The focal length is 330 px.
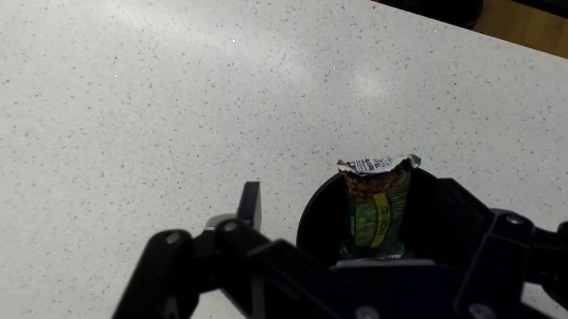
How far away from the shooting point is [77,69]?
297 millimetres

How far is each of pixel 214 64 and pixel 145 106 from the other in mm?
74

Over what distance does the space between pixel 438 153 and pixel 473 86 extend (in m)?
0.07

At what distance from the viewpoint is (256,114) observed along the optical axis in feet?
0.96

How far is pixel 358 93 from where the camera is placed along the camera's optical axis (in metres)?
0.29

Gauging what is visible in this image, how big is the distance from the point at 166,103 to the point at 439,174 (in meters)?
0.25

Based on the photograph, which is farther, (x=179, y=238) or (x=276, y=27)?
(x=276, y=27)

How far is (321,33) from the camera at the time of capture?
292 millimetres

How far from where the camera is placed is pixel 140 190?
0.30 metres

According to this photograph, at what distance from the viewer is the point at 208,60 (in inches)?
11.57

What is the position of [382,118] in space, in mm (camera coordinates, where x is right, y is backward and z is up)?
(86, -290, 37)

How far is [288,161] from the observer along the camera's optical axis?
0.959 ft

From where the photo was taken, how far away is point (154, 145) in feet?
0.97

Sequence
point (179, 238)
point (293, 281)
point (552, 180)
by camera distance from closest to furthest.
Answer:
point (293, 281) < point (179, 238) < point (552, 180)

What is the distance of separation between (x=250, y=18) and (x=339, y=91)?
103 mm

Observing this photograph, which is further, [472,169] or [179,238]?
[472,169]

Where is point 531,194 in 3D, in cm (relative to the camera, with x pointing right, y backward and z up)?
(21.5, -28.5, -3.0)

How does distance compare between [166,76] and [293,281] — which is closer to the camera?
[293,281]

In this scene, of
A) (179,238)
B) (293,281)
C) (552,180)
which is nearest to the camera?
(293,281)

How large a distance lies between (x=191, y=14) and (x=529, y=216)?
1.143 feet

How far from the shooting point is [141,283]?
0.290 feet

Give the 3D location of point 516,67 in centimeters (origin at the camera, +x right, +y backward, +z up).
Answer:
(20.3, -28.7, 8.2)

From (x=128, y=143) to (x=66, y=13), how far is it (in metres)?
0.13
